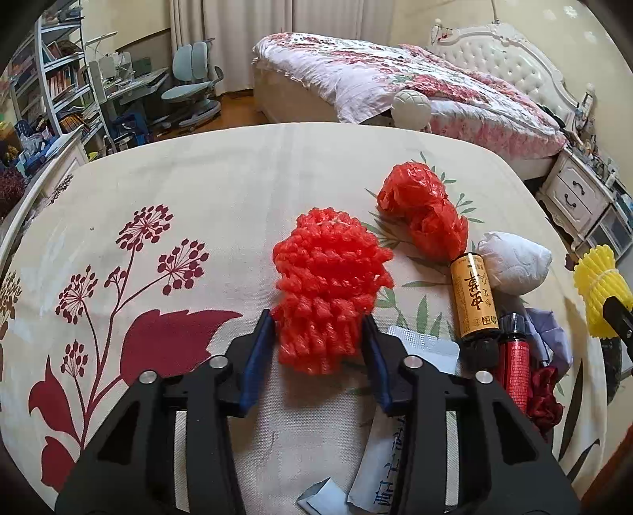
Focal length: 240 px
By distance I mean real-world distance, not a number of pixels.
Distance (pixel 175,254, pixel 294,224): 9 cm
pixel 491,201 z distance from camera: 21 cm
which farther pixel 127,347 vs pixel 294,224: pixel 294,224
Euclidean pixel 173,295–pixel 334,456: 13 cm
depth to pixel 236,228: 17 cm
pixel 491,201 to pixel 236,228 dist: 25 cm
